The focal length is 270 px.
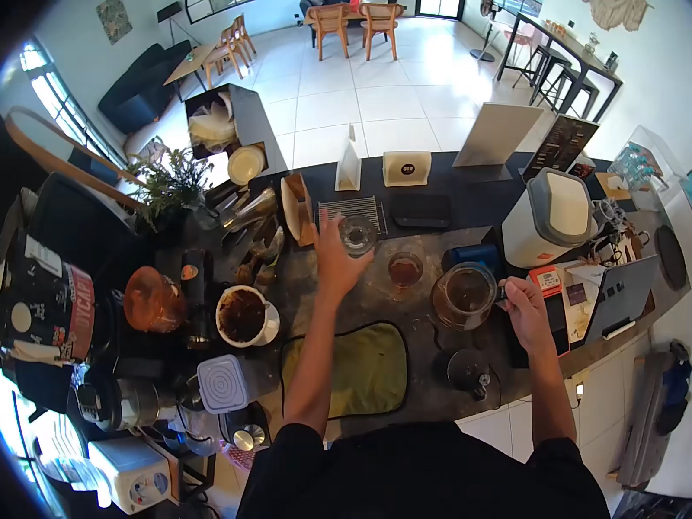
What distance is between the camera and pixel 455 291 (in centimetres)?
47.7

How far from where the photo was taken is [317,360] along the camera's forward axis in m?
0.42

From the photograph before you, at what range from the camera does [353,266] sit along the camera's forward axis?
0.49 m

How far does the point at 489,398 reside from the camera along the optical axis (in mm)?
524

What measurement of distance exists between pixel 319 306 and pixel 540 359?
38.4 centimetres

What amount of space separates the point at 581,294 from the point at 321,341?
2.092ft

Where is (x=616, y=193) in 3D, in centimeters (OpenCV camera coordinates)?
(105.5, -27.3, 60.8)

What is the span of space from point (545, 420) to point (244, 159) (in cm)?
80.4

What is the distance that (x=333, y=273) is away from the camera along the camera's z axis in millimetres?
465

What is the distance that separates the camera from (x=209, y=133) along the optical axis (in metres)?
0.38

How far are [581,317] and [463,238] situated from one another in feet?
1.32

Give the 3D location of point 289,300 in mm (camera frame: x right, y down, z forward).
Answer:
(-152, 109, 691)

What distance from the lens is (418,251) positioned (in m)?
0.68

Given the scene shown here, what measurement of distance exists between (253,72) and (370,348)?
14.035 feet

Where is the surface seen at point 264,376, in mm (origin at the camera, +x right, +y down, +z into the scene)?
(-207, 286, 594)

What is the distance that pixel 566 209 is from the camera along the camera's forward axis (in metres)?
0.36

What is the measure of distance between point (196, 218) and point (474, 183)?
35.62 inches

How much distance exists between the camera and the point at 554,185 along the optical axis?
0.36 metres
